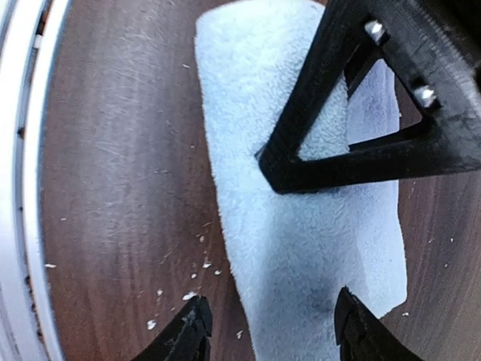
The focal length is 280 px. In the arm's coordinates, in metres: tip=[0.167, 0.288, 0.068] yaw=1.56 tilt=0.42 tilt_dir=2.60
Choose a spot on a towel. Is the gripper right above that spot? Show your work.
Towel: at (296, 248)
Where the gripper would land: (266, 293)
Error right in the image ≈ 0.012 m
Error up in the image ≈ 0.020 m
Image right, in the arm's axes = (cos(yaw), sin(yaw)) = (cos(1.56), sin(1.56)) = (0.011, 1.000)
Image up, in the arm's axes = (-sin(yaw), cos(yaw)) = (-1.000, 0.011)
Move = error right × image right + error up × image up = 0.012 × (0.011, 1.000) + 0.020 × (-1.000, 0.011) = (-0.020, 0.012) m
New position = tip + move = (0.167, 0.288) + (-0.020, 0.012) = (0.147, 0.300) m
Length of the move = √((-0.020)² + 0.012²) = 0.023 m
Lined up (within 0.02 m)? 0.023 ≥ 0.02, so no
